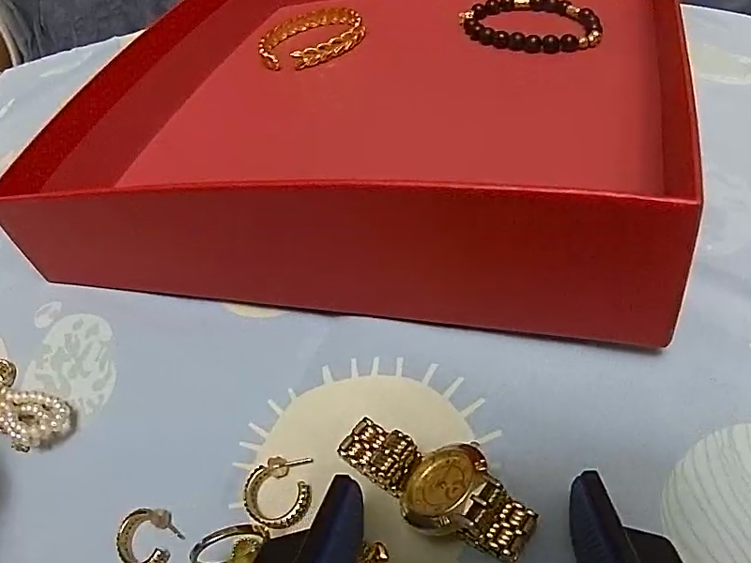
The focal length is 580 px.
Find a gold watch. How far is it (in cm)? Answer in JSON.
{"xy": [449, 494], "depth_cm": 12.2}
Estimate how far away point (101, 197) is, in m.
0.140
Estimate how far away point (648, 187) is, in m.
0.176
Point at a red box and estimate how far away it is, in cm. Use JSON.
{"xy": [182, 139], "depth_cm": 23.8}
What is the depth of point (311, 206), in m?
0.126
